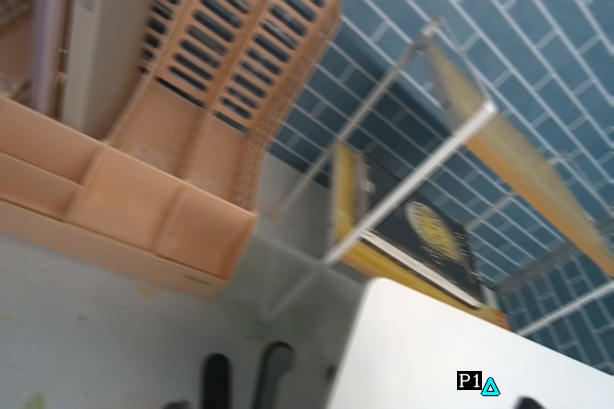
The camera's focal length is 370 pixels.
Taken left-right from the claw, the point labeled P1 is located 2.7 inches right.
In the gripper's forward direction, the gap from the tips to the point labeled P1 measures 2.3 inches.
